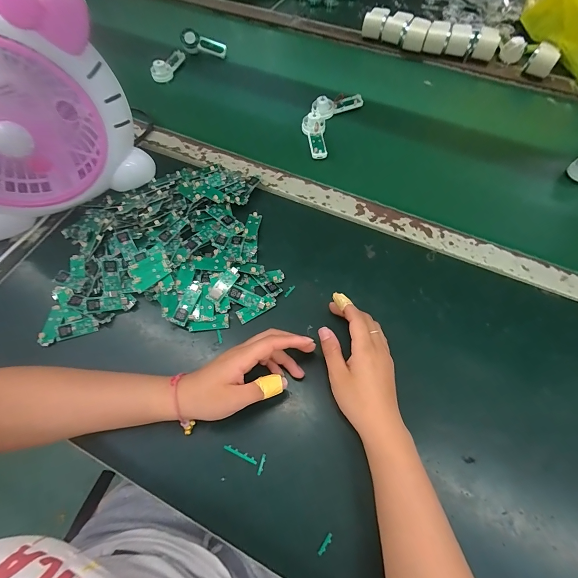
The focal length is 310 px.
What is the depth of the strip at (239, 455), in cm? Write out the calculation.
Edges: (224, 445), (257, 463)
True span: about 3.9 cm
Apparent span = sqrt((257 - 224)^2 + (463 - 445)^2) = 38 px
Depth = focal length * true span / apparent span = 310 * 3.9 / 38 = 31.8 cm
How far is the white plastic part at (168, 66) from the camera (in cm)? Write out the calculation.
Edges: (150, 74), (185, 58)
True span: about 7.9 cm
Apparent span = sqrt((185 - 150)^2 + (74 - 58)^2) = 38 px
Depth = focal length * true span / apparent span = 310 * 7.9 / 38 = 64.4 cm
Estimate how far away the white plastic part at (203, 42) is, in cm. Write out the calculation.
Edges: (180, 36), (226, 57)
True span: about 10.6 cm
Apparent span = sqrt((226 - 180)^2 + (57 - 36)^2) = 51 px
Depth = focal length * true span / apparent span = 310 * 10.6 / 51 = 64.4 cm
